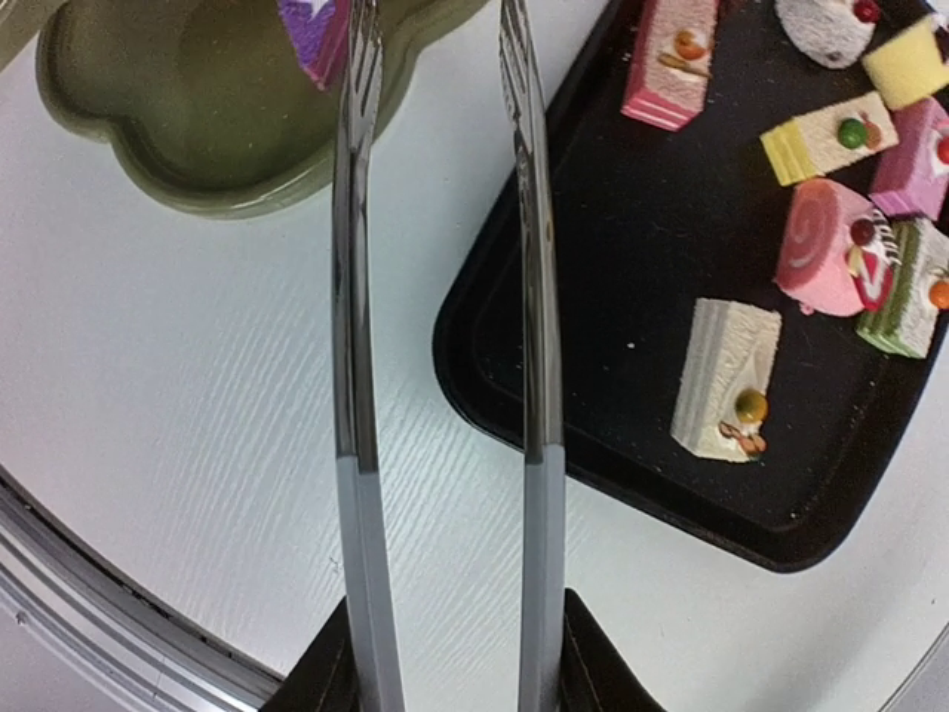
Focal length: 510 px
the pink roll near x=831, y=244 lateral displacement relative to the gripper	right 15.3cm
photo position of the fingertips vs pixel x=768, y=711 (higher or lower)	higher
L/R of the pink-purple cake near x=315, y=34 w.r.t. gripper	left
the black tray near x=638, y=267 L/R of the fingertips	right
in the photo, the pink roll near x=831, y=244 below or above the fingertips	above
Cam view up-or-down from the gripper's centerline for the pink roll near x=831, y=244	up
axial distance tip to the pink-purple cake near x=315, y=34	15.7cm
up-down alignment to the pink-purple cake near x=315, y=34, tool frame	up 12.9cm
